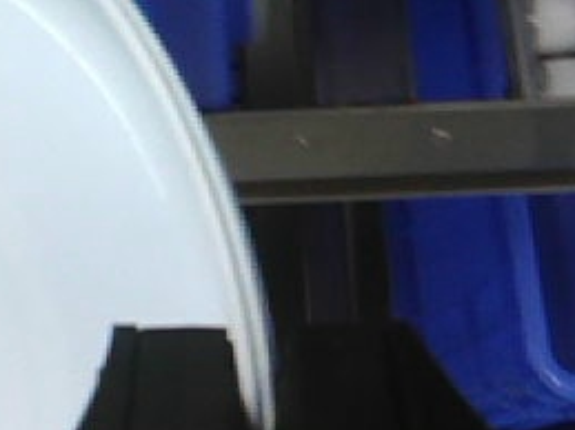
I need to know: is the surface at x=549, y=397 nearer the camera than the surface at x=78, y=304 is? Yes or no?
No
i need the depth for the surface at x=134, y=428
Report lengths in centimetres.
9.7 centimetres
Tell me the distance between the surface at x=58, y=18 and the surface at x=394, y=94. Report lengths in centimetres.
30.1 centimetres
